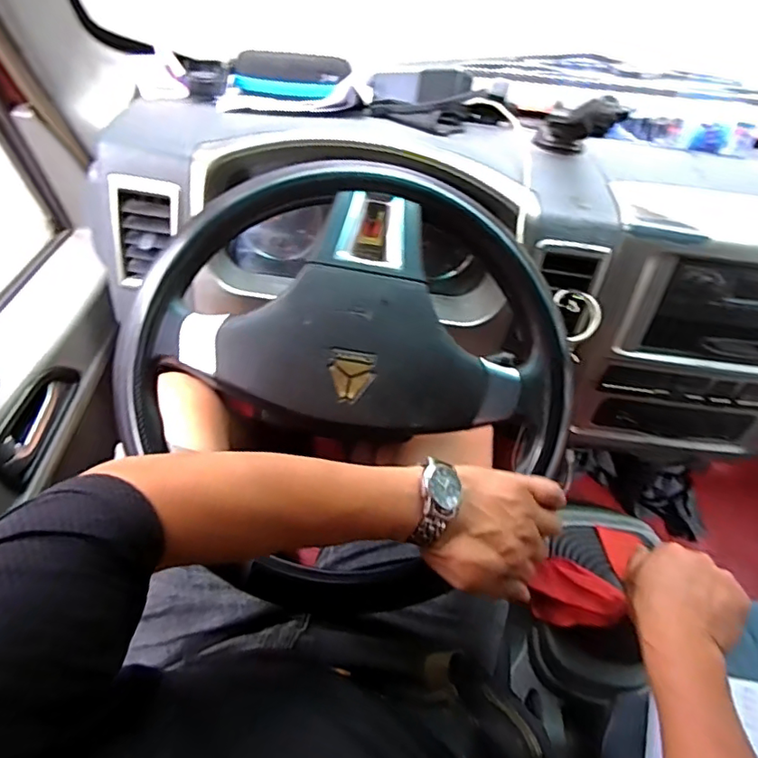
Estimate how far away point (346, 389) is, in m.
0.495
